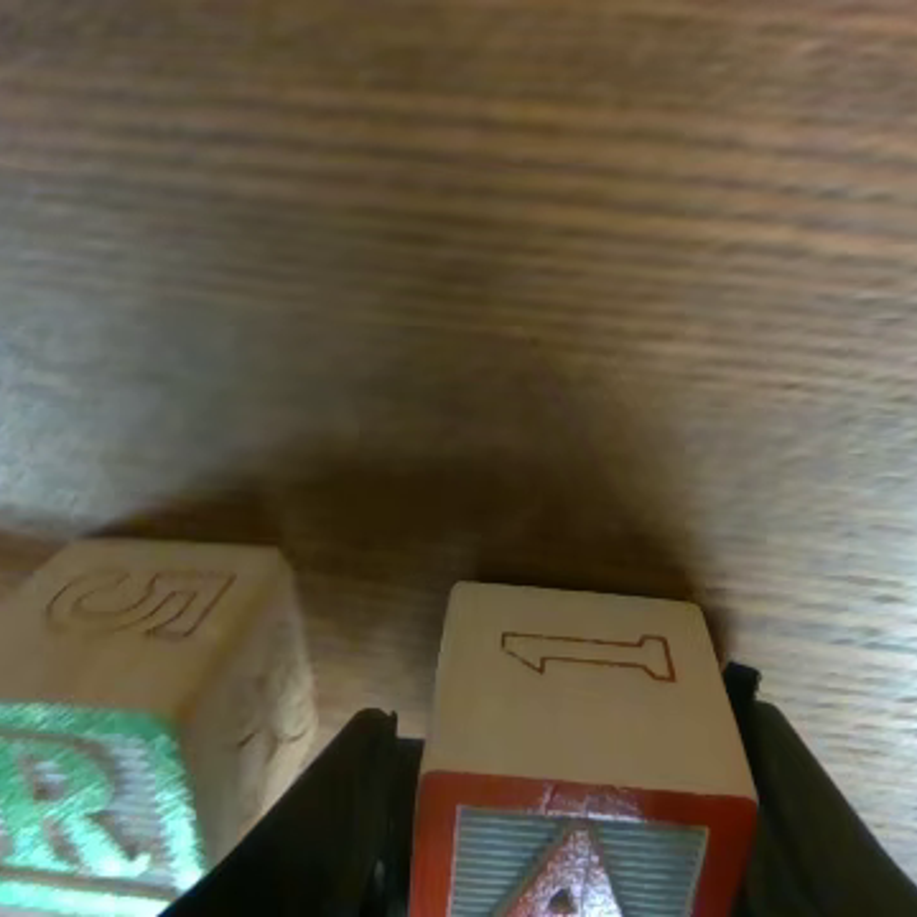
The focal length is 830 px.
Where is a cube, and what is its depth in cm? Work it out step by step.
Pixel: (587, 803)
Opposite edges: (427, 748), (748, 769)
Apparent span = √((748 − 427)² + (769 − 748)²) = 322 px
True span ≈ 2.9 cm
Depth = focal length × true span / apparent span = 830 × 2.9 / 322 = 7.5 cm
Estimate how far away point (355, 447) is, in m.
0.097
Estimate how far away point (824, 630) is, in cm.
9.8
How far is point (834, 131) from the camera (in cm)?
7.7
